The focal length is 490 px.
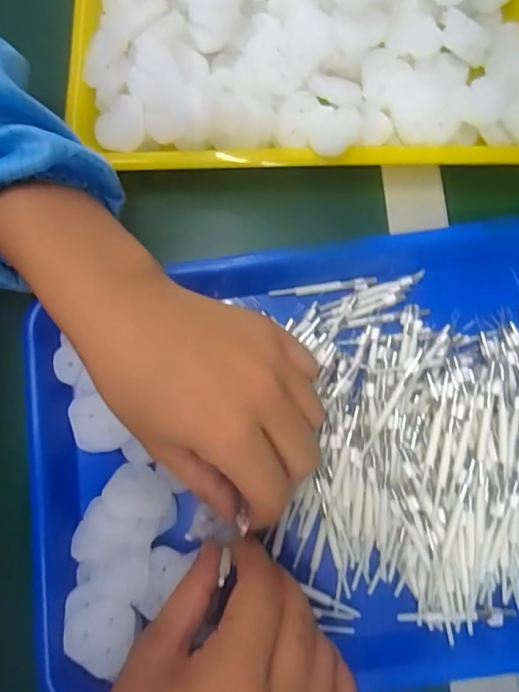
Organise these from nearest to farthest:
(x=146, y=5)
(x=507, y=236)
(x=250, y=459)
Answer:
(x=250, y=459) < (x=507, y=236) < (x=146, y=5)

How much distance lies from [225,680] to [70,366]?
0.19 meters

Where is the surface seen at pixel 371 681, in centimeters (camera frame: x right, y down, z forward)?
(5.9, 17.8, 25.1)

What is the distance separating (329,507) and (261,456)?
7.7 cm

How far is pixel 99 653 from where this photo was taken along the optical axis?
0.26 metres

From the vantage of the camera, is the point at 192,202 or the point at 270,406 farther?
the point at 192,202

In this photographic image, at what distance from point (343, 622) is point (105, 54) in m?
0.38

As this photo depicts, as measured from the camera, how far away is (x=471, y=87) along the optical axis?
0.32 meters

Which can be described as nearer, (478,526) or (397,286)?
(478,526)

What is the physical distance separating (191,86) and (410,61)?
14.8 cm

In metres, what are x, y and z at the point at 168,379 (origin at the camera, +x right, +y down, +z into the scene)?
(-0.041, 0.016, 0.220)

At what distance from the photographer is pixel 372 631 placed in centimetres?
27.4

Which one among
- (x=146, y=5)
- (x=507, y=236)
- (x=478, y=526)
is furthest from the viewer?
(x=146, y=5)

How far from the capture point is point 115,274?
238mm

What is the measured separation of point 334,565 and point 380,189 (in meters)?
0.24

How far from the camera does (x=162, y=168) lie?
321 mm

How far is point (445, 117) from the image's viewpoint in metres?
0.32

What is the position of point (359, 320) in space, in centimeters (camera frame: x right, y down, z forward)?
(6.5, -1.5, 31.4)

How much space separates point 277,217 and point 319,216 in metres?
0.03

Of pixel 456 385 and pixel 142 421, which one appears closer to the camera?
pixel 142 421

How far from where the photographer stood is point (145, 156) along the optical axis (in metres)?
0.32

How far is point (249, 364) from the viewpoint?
0.749 feet

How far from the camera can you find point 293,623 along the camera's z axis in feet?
0.72
